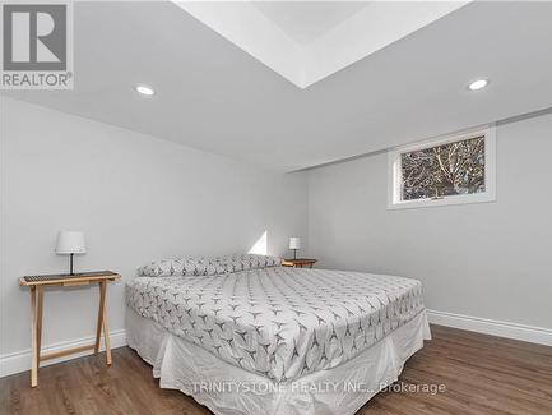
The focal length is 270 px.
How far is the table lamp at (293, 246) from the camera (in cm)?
448.4
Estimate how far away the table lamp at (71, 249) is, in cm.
232.4
